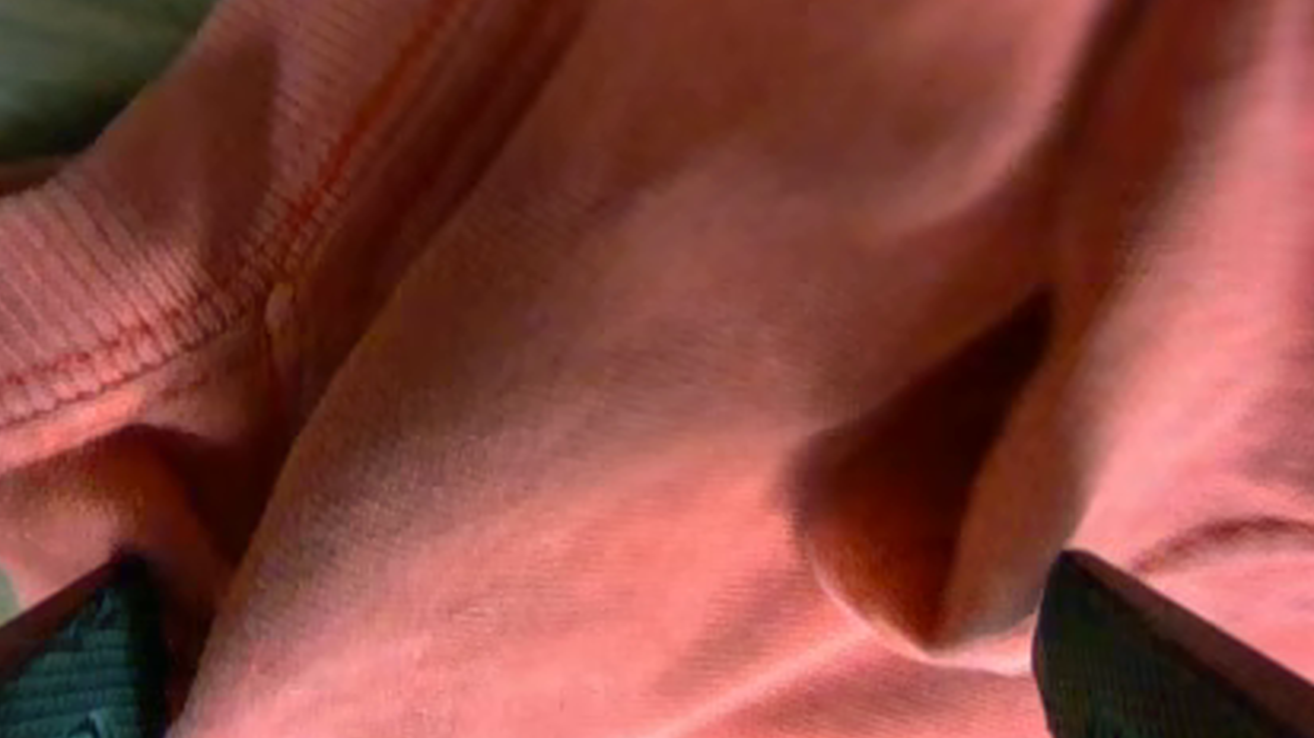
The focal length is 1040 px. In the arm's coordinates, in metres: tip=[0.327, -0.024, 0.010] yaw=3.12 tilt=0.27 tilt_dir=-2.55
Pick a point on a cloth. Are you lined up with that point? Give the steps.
Cloth: pixel (863, 163)
Where the gripper would land: (573, 544)
Error right in the image ~ 0.030 m
Error up in the image ~ 0.039 m
Image right, in the arm's axes = (cos(yaw), sin(yaw)) = (cos(3.12), sin(3.12)) = (-1.000, 0.022)
Image up, in the arm's axes = (-sin(yaw), cos(yaw)) = (-0.022, -1.000)
Move = error right * image right + error up * image up = 0.030 * (-1.000, 0.022) + 0.039 * (-0.022, -1.000) = (-0.031, -0.038) m
New position = tip + move = (0.327, -0.024) + (-0.031, -0.038) = (0.296, -0.062) m
Length of the move = sqrt((-0.031)**2 + (-0.038)**2) = 0.049 m
Lined up (within 0.02 m)? 0.049 >= 0.02, so no
